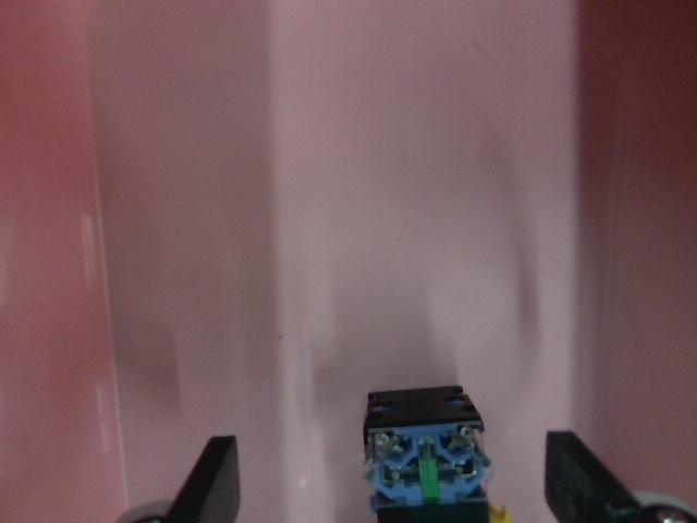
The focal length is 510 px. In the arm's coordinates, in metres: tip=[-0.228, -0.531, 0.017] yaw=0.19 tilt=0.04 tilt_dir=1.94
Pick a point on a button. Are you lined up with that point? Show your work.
Button: at (424, 458)
Where the gripper would land: (388, 445)
Error right in the picture ~ 0.009 m
Error up in the picture ~ 0.004 m
Picture right, in the arm's axes = (cos(yaw), sin(yaw)) = (cos(0.19), sin(0.19)) = (0.982, 0.189)
Picture up, in the arm's axes = (-sin(yaw), cos(yaw)) = (-0.189, 0.982)
Move = error right * picture right + error up * picture up = 0.009 * (0.982, 0.189) + 0.004 * (-0.189, 0.982) = (0.008, 0.006) m
Target = tip + move = (-0.228, -0.531) + (0.008, 0.006) = (-0.220, -0.525) m
Length of the move = sqrt(0.008**2 + 0.006**2) = 0.010 m
Lined up (within 0.02 m)? 0.010 < 0.02, so yes
